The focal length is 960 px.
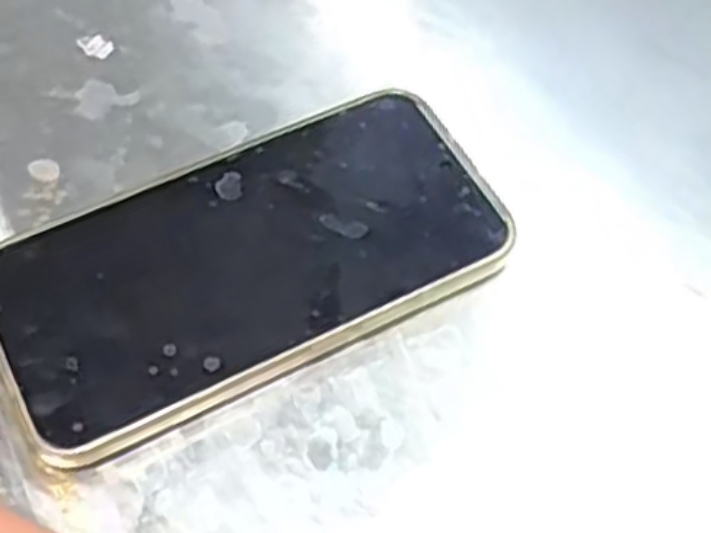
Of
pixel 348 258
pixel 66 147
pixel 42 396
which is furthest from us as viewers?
pixel 66 147

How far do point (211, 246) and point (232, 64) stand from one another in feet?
0.286

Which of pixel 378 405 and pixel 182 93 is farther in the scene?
pixel 182 93

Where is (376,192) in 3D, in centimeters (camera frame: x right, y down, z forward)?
(0.7, -2.3, 30.6)

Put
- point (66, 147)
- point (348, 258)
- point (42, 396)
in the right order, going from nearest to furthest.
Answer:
point (42, 396) → point (348, 258) → point (66, 147)

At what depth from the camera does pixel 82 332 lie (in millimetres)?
277

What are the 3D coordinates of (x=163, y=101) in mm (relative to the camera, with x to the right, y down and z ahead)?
(-68, -59, 340)

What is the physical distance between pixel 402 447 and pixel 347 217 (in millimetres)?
73

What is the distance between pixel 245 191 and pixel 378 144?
4.7cm

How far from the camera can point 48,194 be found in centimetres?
31.6

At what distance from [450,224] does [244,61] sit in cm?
10.6

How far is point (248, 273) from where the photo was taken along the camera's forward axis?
0.289 m

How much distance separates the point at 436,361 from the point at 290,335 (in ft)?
0.151

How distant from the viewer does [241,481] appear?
27.1cm

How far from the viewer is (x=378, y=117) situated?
322 millimetres

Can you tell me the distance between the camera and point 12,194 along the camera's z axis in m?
0.314

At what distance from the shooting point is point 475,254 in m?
0.297

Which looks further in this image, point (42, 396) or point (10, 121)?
point (10, 121)

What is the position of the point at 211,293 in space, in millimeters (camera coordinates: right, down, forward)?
(-43, 8, 285)

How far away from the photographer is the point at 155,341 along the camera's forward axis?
0.907ft

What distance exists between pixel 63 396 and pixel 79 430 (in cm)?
1.2

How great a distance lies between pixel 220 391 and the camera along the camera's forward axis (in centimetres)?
27.4
